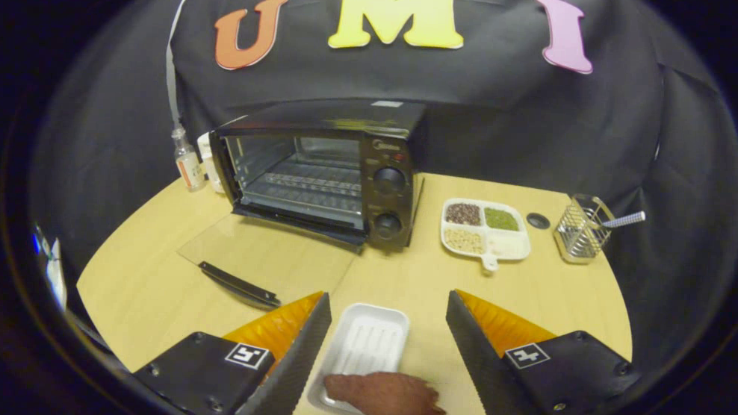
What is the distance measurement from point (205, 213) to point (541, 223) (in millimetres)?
718

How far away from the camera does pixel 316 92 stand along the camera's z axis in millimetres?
598

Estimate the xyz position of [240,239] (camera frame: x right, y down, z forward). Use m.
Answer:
(-0.236, 0.067, 0.392)

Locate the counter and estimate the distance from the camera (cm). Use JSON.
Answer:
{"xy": [549, 295], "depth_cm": 24.4}

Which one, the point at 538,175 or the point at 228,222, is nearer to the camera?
the point at 228,222

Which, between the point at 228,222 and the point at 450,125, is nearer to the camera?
the point at 228,222

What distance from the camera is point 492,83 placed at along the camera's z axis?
47.0 cm

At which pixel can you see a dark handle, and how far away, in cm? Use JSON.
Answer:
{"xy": [240, 284], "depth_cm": 26.9}

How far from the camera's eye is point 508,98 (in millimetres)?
479

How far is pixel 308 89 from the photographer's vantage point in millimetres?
596

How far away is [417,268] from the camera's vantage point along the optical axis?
330 mm

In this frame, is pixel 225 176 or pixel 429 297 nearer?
pixel 429 297

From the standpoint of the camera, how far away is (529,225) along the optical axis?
0.381m

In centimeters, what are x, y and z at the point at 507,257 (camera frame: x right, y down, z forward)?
(20.7, 9.0, 31.4)

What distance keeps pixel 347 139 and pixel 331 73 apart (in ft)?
1.474

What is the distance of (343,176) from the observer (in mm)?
473

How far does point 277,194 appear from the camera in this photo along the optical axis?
432 millimetres

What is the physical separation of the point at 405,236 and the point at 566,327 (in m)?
0.277

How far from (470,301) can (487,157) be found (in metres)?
0.584
